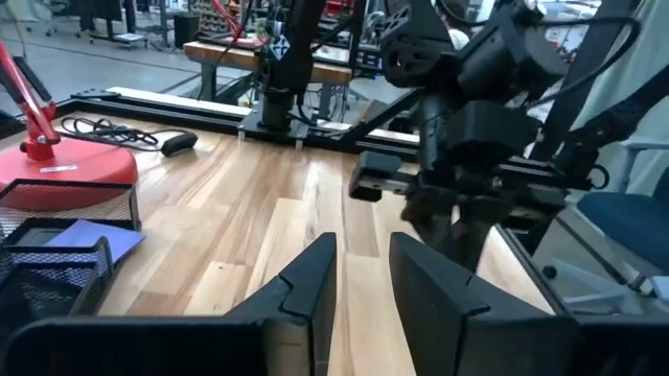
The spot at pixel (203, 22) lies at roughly 204 in from the camera.
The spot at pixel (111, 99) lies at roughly 26 in from the camera.
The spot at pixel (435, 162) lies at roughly 11 in from the camera.
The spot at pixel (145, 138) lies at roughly 21 in from the camera.
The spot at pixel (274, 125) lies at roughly 25 in from the camera.
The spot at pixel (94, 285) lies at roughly 10 in from the camera.
